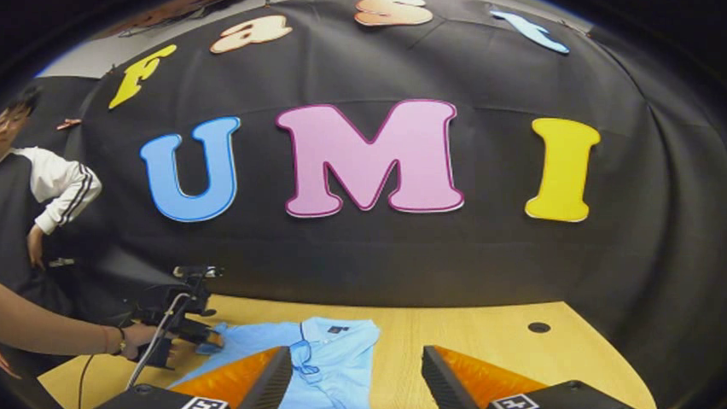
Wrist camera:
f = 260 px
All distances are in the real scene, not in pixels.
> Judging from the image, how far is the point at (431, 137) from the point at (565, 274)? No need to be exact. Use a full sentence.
A string stretched from the point at (431, 137) to the point at (565, 274) would measure 54 cm.
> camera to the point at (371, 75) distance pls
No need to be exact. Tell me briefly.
The point at (371, 75) is at a depth of 43 cm.
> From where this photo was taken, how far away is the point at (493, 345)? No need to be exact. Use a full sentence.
The distance between the lens and the point at (493, 345) is 41 cm.
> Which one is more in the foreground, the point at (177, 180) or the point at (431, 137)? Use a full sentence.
Weighing the point at (177, 180) against the point at (431, 137) for camera distance, the nearer is the point at (431, 137).
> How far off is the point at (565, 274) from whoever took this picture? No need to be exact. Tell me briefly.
The depth of the point at (565, 274) is 51 cm.
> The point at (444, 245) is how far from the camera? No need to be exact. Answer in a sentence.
The distance from the camera to the point at (444, 245) comes out to 54 cm.
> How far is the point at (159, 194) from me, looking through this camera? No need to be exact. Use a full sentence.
Measured from the camera, the point at (159, 194) is 55 cm away.
